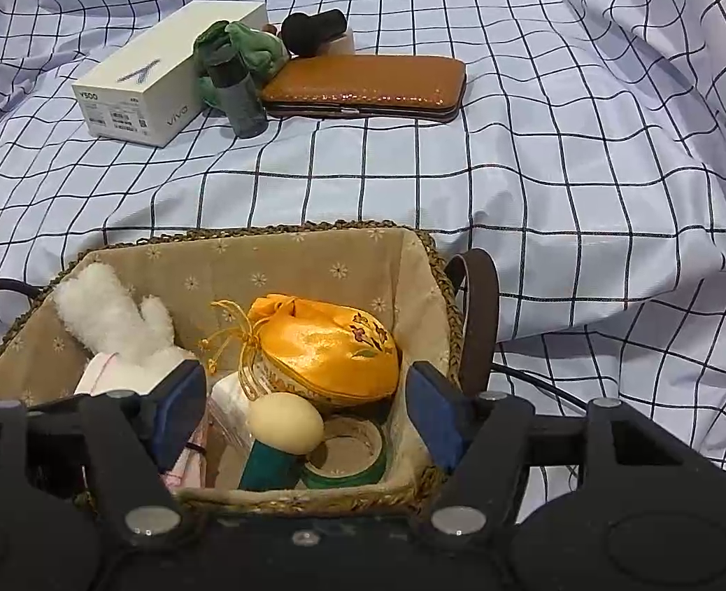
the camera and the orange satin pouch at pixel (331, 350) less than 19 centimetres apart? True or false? false
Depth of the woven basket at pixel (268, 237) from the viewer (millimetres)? 315
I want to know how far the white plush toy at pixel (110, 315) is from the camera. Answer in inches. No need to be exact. 12
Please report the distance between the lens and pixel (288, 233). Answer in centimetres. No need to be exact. 31
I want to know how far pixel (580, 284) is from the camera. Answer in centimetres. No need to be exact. 30
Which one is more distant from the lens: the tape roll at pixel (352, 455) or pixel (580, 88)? pixel (580, 88)
